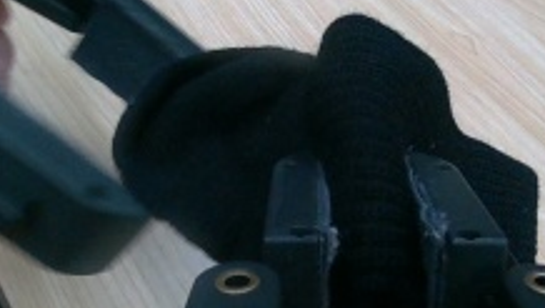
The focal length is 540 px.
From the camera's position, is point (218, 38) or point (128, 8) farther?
point (218, 38)

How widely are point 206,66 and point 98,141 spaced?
135mm

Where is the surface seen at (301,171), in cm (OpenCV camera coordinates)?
(0.5, 0.3, 9.4)

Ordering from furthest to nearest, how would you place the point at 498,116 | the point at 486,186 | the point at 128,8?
the point at 498,116 → the point at 128,8 → the point at 486,186

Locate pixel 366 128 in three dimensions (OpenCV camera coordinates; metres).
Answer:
(0.016, -0.004, 0.094)

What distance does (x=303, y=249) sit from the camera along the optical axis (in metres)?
0.073

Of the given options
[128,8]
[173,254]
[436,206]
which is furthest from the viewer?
[173,254]

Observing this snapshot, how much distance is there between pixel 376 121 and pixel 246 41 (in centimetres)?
20.3

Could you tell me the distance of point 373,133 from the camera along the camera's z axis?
0.307ft

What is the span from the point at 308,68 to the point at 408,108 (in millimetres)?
24

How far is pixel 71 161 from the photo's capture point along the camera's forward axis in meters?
0.091

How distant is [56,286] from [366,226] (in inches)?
5.96

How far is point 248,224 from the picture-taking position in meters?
0.101

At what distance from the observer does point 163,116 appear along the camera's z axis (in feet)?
0.371

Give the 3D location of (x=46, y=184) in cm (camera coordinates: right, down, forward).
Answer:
(-3.5, 0.5, 8.7)

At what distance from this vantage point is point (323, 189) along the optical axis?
3.50 inches

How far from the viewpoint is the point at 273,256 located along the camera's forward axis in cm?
7.4

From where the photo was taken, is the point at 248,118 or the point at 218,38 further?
the point at 218,38

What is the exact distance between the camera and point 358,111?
0.096 m

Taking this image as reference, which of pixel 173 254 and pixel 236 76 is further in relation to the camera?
pixel 173 254

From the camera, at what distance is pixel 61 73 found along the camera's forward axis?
25.9 cm
